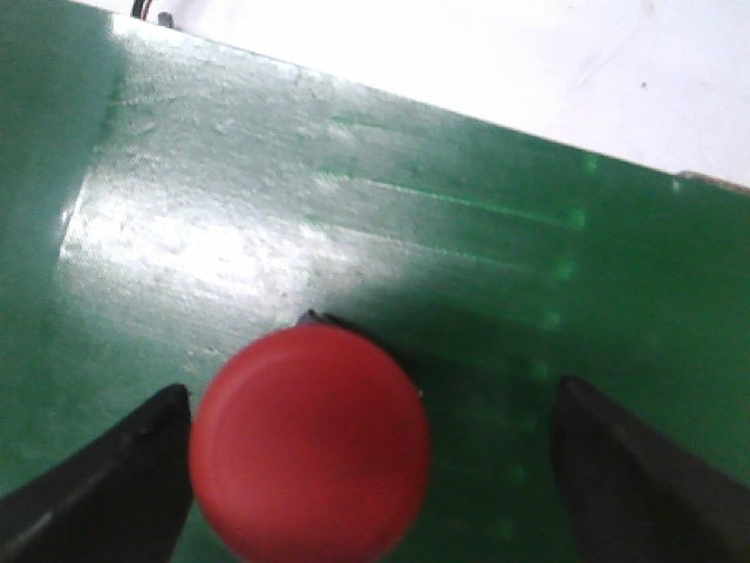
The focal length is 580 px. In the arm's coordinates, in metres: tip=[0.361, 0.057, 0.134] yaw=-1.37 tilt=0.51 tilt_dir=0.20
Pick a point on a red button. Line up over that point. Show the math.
Red button: at (311, 439)
Where the gripper would land: (385, 426)
Gap right in the image ≈ -0.011 m
Gap up in the image ≈ 0.002 m
Image right, in the arm's axes = (cos(yaw), sin(yaw)) = (cos(-1.37), sin(-1.37)) = (0.199, -0.980)
Image up, in the arm's axes = (-sin(yaw), cos(yaw)) = (0.980, 0.199)
Move = gap right × image right + gap up × image up = -0.011 × (0.199, -0.980) + 0.002 × (0.980, 0.199) = (0.000, 0.011) m
New position = tip + move = (0.361, 0.057) + (0.000, 0.011) = (0.361, 0.068) m
Distance to move = √(0.000² + 0.011²) = 0.011 m
Lined up before moving (within 0.02 m)? 0.011 < 0.02, so yes
